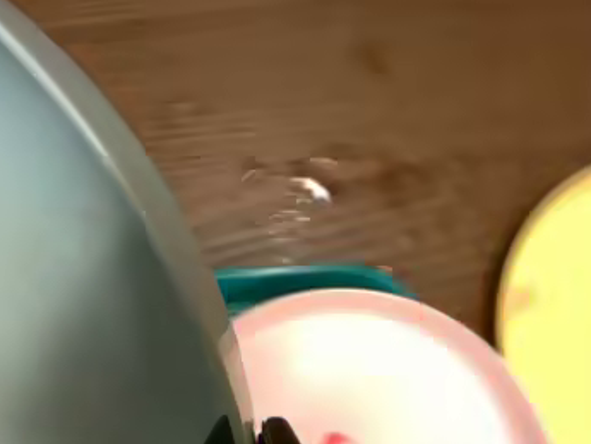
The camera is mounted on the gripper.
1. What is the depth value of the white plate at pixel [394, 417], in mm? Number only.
268
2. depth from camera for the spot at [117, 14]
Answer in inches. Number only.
11.5
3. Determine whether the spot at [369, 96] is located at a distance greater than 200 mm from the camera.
yes
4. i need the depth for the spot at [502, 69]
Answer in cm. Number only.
31.8
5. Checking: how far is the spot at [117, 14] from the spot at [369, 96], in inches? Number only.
5.6
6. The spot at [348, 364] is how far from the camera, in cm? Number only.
26.7
